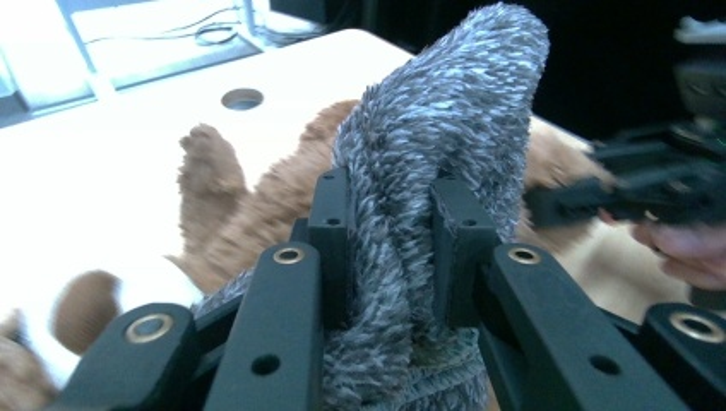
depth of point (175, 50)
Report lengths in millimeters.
Point (175, 50) sits about 1750 millimeters away.

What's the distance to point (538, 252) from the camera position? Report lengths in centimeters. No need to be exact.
Its depth is about 8 centimeters.

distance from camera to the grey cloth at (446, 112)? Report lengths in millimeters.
Approximately 105 millimeters.

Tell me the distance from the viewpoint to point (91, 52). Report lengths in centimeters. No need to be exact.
160 centimeters from the camera.

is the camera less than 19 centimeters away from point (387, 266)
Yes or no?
Yes

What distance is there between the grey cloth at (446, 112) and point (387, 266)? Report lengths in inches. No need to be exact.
The distance is about 2 inches.

